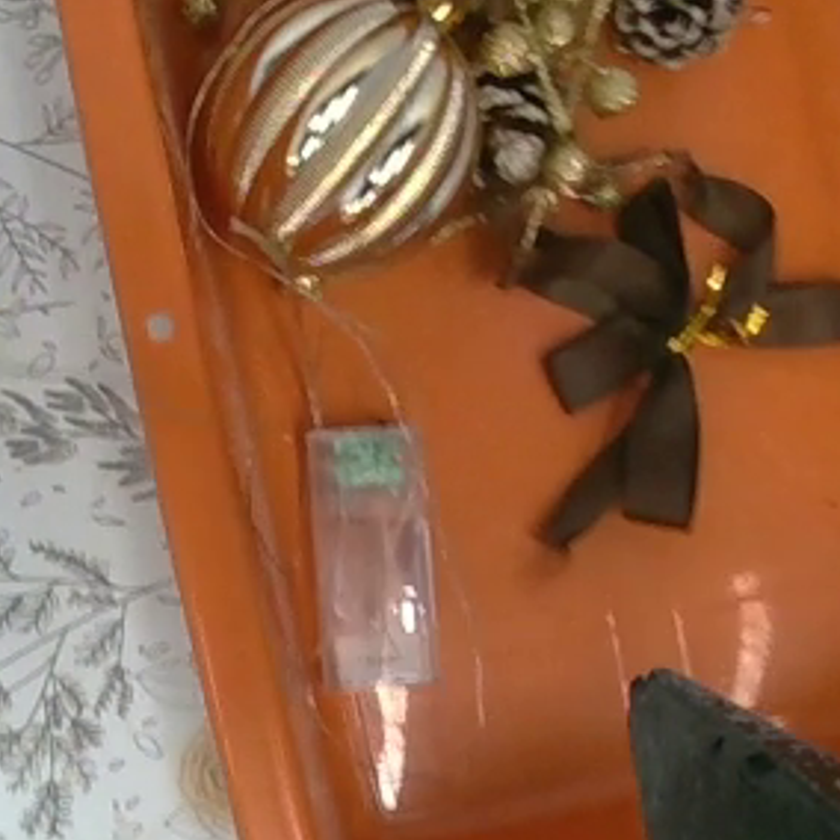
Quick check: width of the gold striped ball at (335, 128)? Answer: 0.069 metres
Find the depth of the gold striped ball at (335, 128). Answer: 0.277 metres
